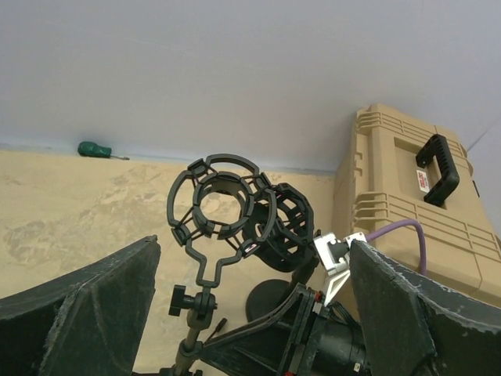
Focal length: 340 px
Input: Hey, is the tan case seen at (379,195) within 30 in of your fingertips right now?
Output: Yes
